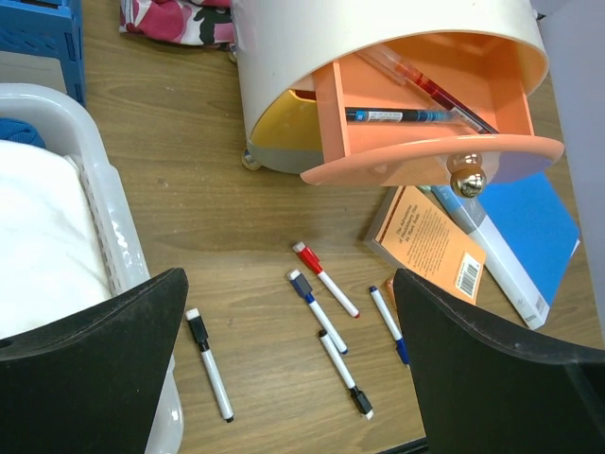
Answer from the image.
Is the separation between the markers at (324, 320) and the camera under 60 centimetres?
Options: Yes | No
Yes
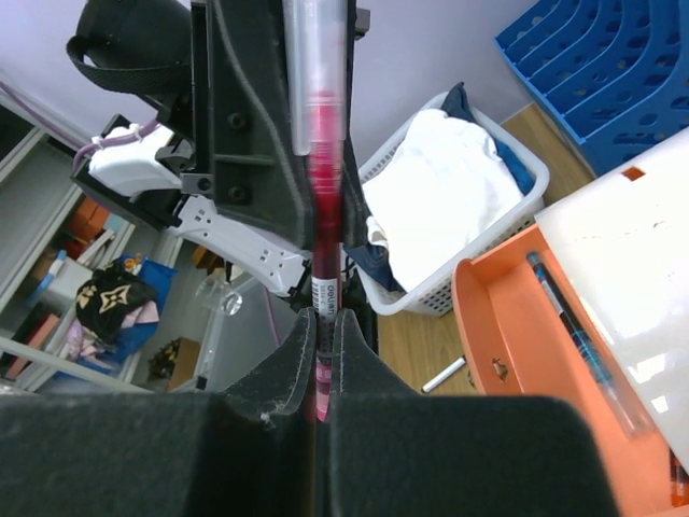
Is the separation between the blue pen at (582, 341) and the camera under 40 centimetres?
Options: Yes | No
Yes
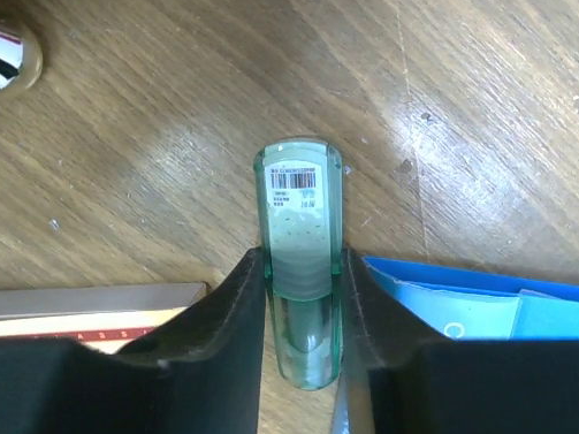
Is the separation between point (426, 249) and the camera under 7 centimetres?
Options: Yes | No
No
